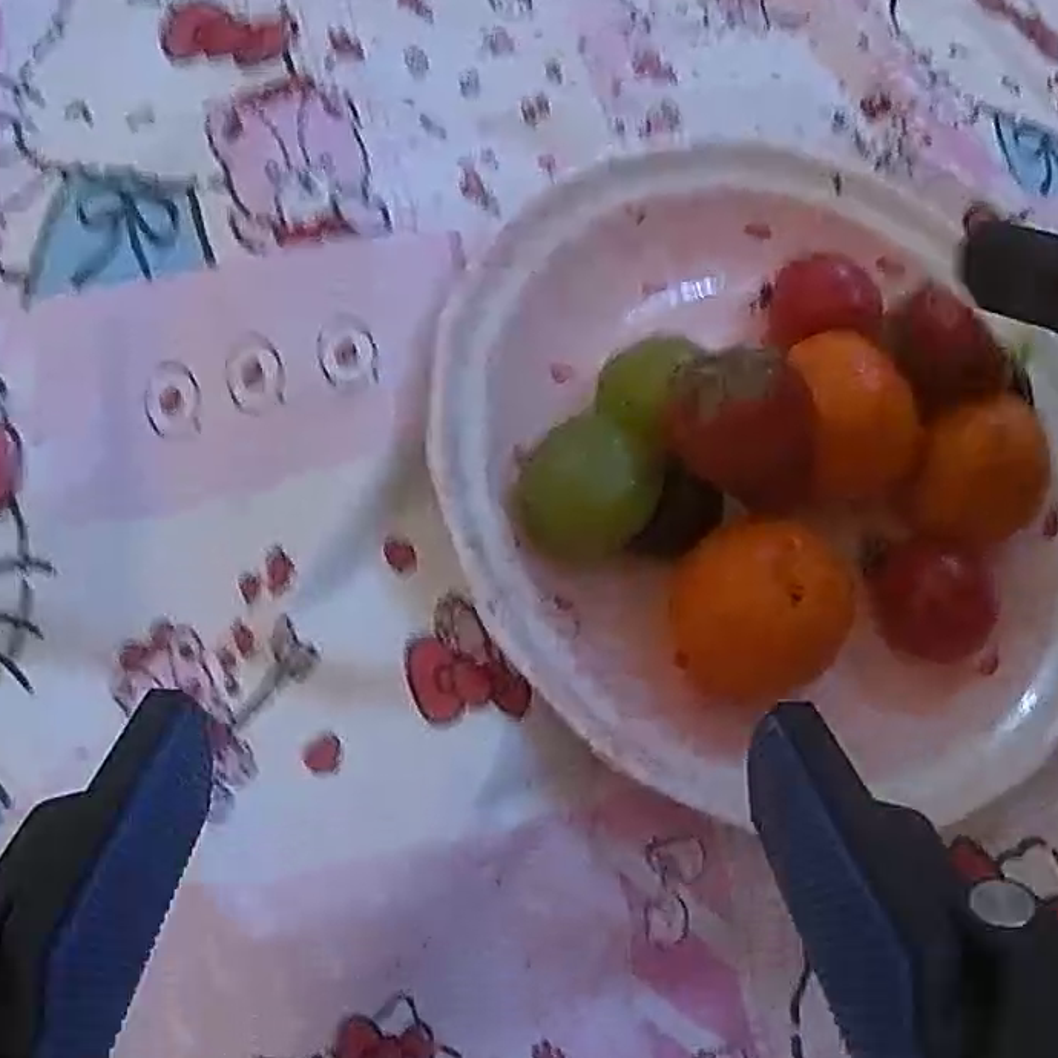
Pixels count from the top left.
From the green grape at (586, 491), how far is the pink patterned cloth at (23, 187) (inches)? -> 6.8 inches or so.
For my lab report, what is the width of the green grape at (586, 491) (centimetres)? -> It's about 3.4 centimetres across.
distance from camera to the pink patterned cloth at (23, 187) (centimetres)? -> Roughly 23.2 centimetres.
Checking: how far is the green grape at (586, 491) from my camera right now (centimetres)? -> Depth: 21.3 centimetres.
